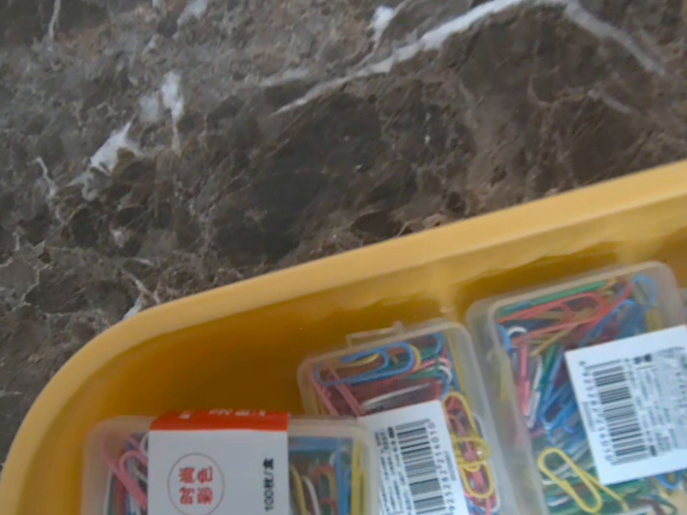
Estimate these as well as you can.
The depth of point (269, 215) is 16.1cm.
Of point (79, 236) and point (62, 453), the more remote from the camera is point (79, 236).
In the real scene, point (101, 268) and point (290, 46) are separated by 9.9cm, point to point.
The camera's distance to point (290, 46) comes out to 16.9cm.
